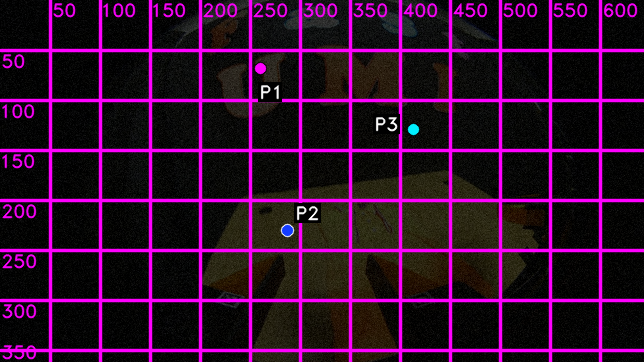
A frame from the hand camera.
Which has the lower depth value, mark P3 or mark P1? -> mark P1
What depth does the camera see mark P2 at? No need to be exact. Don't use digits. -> fifty-one centimetres
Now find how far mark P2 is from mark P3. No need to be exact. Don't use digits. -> seventy-four centimetres
